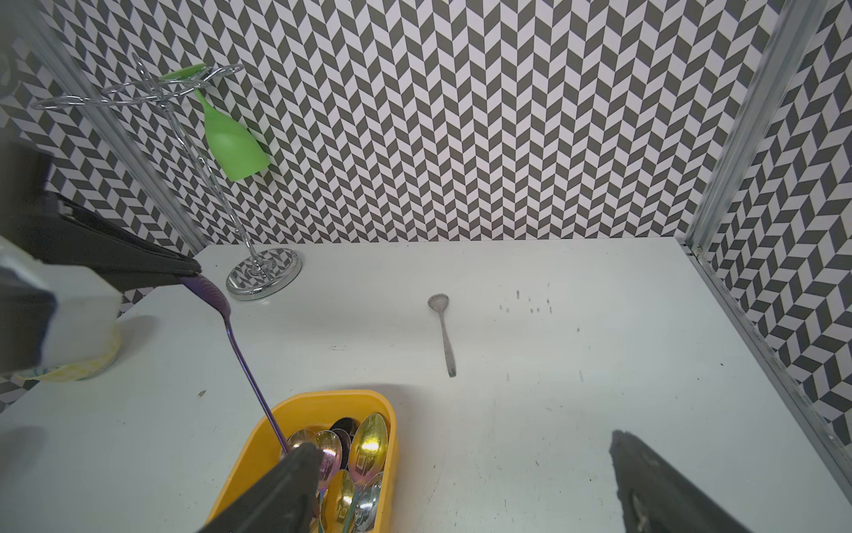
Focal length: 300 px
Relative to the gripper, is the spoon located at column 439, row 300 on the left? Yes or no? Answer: yes
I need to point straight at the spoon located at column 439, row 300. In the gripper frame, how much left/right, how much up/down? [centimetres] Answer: left 2.0 cm, then down 18.0 cm
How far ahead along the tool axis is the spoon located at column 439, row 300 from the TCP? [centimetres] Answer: ~39.3 cm
